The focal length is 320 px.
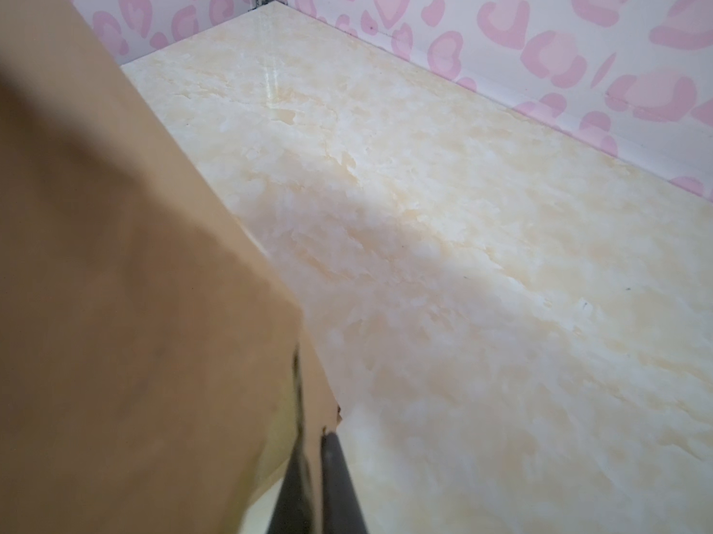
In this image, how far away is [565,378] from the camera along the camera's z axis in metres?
0.274

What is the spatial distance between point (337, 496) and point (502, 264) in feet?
0.971

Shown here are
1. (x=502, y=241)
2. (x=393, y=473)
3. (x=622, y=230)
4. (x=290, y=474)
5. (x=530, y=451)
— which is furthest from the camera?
(x=622, y=230)

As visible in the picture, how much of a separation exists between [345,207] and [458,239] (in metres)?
0.117

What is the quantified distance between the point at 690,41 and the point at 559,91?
111 millimetres

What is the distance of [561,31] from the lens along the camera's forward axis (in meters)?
0.417

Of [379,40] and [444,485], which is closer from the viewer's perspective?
[444,485]

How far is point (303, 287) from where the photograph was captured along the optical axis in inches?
11.29

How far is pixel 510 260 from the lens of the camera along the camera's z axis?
329 millimetres

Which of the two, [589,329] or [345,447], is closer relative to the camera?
[345,447]

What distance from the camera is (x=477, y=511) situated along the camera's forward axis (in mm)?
218

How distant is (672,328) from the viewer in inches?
12.18

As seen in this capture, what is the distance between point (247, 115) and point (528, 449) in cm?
43.5

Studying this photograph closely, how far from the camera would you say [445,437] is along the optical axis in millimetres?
239

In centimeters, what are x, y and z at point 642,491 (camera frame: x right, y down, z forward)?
(18.6, 13.8, 23.9)

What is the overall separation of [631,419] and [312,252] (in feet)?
0.892

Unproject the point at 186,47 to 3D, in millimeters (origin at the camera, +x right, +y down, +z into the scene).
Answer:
(-274, -330, 487)

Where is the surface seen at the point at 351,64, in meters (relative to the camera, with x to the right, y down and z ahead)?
(-0.010, -0.288, 0.496)

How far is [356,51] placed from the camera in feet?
1.698

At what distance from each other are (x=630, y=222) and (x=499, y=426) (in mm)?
263

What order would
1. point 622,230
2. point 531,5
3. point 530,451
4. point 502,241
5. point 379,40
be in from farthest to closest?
point 379,40 → point 531,5 → point 622,230 → point 502,241 → point 530,451

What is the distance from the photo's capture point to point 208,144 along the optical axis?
0.374 metres

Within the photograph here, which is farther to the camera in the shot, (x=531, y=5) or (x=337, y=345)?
(x=531, y=5)
